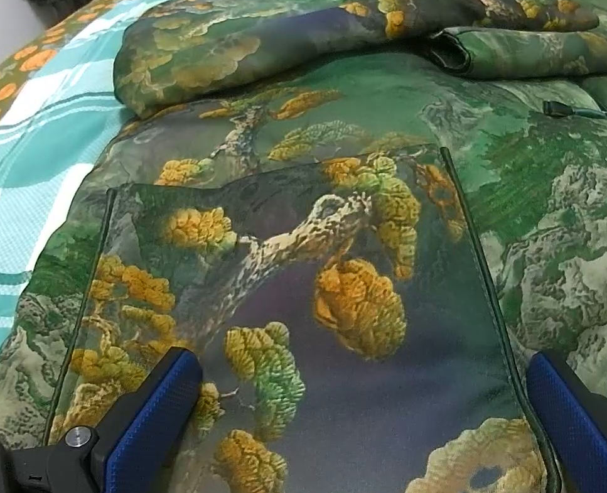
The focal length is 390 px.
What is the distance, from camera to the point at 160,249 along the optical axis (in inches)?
4.71

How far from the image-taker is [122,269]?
0.117 m

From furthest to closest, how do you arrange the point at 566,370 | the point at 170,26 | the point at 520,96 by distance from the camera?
the point at 170,26 → the point at 520,96 → the point at 566,370

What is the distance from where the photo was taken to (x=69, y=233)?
12.6cm

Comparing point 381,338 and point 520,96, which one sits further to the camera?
point 520,96

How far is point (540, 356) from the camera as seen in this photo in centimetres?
8.1

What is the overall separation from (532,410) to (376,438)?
0.131ft

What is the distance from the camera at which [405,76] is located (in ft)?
0.546

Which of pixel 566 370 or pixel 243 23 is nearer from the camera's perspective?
pixel 566 370

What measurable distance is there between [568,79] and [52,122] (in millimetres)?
338

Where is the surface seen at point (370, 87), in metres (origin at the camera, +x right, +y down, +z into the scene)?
(0.029, -0.072, 0.164)

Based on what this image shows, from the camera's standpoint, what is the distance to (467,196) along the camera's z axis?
11.4 centimetres

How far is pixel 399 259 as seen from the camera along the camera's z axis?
0.103m

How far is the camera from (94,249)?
0.401 feet

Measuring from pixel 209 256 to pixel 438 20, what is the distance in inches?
6.58

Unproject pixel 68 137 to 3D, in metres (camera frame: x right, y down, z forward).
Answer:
(-0.155, -0.069, 0.212)

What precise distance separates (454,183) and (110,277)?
115mm

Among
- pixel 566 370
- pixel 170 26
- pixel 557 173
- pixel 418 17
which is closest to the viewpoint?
pixel 566 370

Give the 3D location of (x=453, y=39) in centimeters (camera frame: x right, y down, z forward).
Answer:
(6.8, -10.0, 15.7)

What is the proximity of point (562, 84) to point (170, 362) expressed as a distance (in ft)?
0.663

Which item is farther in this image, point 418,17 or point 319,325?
point 418,17

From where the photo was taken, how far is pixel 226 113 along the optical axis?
0.166m

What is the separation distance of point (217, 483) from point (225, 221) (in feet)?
0.250
